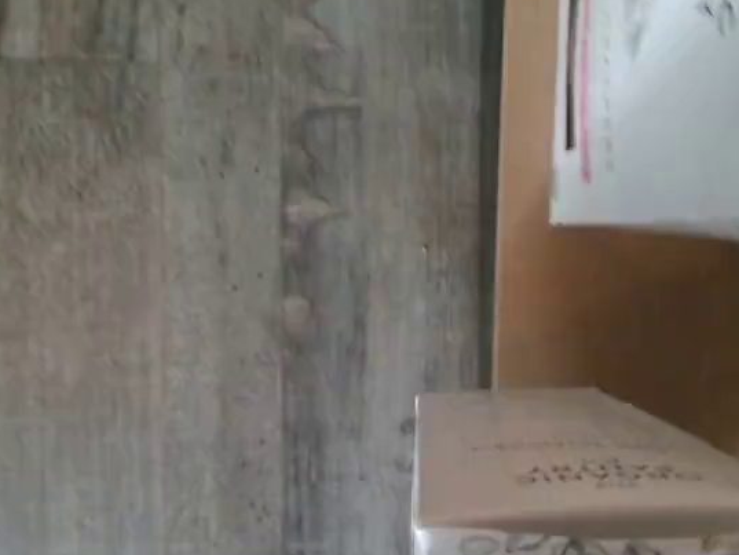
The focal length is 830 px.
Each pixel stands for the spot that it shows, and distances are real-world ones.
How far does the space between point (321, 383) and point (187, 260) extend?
0.085 metres

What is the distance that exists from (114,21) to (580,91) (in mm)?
226

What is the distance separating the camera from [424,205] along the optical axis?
1.291 ft

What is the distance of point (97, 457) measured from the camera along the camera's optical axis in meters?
0.398

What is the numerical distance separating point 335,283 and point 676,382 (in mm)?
159

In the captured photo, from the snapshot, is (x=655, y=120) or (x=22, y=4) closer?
(x=655, y=120)

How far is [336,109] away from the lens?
389 millimetres

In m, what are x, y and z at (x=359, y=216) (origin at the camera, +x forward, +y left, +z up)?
(0.393, 0.005, 0.029)

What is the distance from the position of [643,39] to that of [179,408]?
10.93 inches

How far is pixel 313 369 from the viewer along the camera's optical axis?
398mm

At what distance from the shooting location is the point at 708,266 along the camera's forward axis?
0.320 m

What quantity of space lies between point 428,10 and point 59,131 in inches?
7.03

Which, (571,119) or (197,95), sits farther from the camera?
(197,95)

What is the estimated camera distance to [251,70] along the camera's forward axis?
387 mm

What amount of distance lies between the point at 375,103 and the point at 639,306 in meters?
0.154

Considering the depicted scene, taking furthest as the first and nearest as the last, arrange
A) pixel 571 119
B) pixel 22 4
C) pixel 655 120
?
1. pixel 22 4
2. pixel 571 119
3. pixel 655 120

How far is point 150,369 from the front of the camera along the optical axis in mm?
396

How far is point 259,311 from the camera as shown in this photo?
39.5cm

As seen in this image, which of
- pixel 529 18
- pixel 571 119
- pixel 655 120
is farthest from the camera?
pixel 529 18

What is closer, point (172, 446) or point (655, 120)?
point (655, 120)

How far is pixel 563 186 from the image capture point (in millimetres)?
294

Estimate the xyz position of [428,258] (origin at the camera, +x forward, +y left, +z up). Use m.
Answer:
(0.395, -0.028, 0.009)

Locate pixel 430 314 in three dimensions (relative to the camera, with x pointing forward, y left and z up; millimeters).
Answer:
(397, -29, -18)
